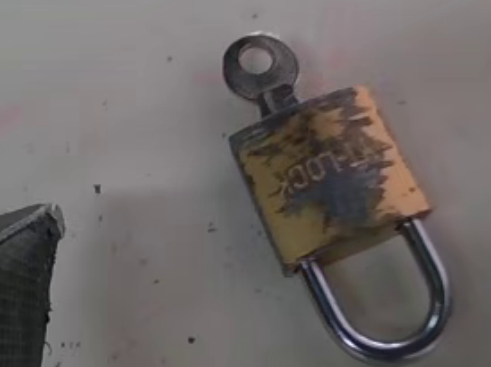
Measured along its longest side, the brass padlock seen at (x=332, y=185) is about 5.8 centimeters.
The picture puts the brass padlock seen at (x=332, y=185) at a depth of 10.5 centimeters.
